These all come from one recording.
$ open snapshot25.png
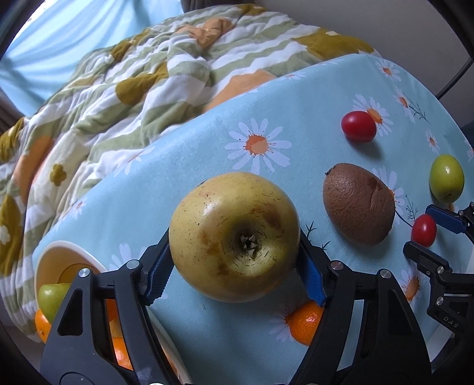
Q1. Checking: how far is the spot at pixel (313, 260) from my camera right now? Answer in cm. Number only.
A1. 7.8

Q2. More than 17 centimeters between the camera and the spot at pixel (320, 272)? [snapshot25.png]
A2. no

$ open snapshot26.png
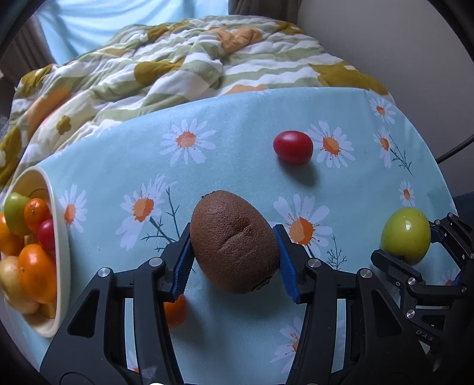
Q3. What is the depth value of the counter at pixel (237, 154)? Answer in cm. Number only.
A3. 16.2

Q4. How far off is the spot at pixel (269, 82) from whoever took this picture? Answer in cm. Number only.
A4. 42.2

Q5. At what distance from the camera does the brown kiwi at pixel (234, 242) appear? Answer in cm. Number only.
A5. 9.0

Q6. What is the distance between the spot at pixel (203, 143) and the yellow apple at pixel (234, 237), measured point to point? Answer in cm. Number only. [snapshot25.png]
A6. 10.2

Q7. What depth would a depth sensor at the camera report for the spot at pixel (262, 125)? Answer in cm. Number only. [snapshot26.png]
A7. 17.6

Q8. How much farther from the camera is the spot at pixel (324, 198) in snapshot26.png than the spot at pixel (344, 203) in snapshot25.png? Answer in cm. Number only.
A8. 4.9

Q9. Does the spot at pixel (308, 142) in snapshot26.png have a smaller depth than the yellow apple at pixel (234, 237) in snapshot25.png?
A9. no

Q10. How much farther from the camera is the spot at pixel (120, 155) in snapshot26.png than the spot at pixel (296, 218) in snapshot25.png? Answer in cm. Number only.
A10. 7.7

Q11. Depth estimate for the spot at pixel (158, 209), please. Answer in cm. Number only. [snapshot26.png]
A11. 14.0

